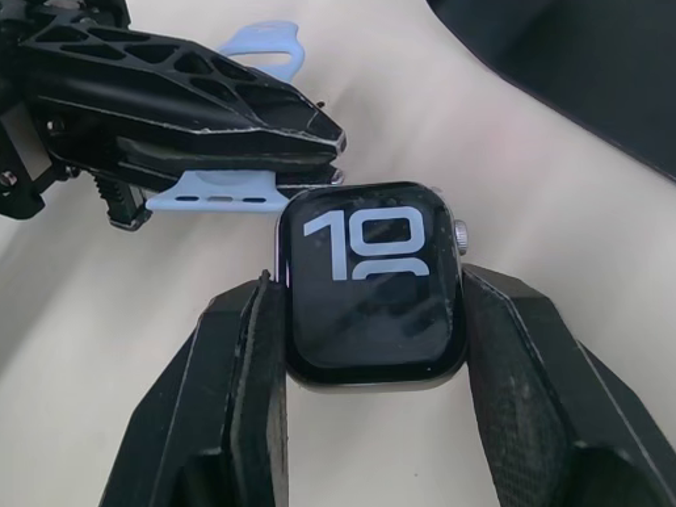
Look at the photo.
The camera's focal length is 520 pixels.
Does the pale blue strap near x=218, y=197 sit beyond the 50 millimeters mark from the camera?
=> Yes
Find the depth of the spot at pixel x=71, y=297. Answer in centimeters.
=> The distance from the camera to the spot at pixel x=71, y=297 is 21.9 centimeters.
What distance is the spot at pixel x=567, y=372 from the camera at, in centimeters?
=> From the viewpoint of this photo, the spot at pixel x=567, y=372 is 6.5 centimeters away.
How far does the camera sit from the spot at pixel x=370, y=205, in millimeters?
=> The distance between the lens and the spot at pixel x=370, y=205 is 98 millimeters.
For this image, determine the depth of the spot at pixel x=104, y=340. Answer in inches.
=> The distance from the camera to the spot at pixel x=104, y=340 is 7.9 inches.
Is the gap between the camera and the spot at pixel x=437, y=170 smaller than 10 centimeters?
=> No
